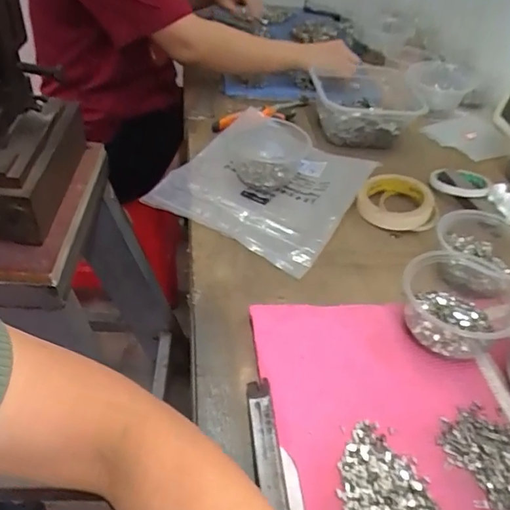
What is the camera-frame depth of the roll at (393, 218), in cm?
65.2
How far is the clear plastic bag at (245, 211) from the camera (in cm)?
65.3
